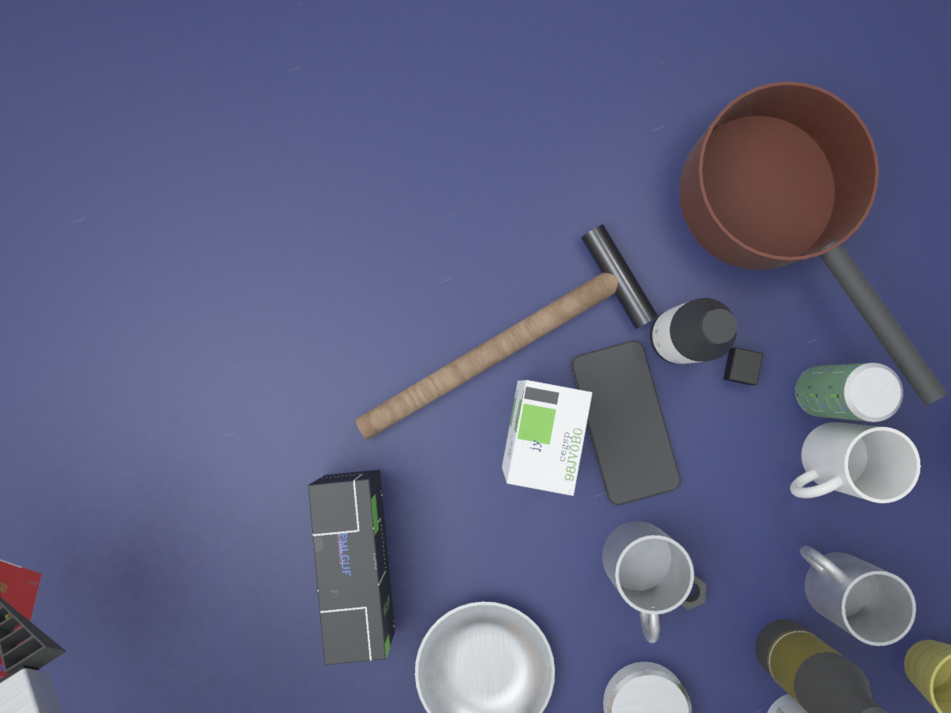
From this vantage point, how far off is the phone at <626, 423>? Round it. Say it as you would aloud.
ninety-four centimetres
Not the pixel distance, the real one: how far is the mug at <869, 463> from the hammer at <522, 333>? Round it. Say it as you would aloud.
thirty-eight centimetres
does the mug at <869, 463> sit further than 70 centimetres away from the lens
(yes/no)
yes
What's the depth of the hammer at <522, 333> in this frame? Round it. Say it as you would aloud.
ninety-two centimetres
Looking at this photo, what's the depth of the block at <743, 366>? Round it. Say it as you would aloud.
ninety-three centimetres
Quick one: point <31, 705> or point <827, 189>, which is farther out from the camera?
point <827, 189>
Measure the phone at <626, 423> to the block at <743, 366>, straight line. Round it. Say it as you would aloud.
thirteen centimetres
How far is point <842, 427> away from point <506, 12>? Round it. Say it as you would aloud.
fifty-five centimetres
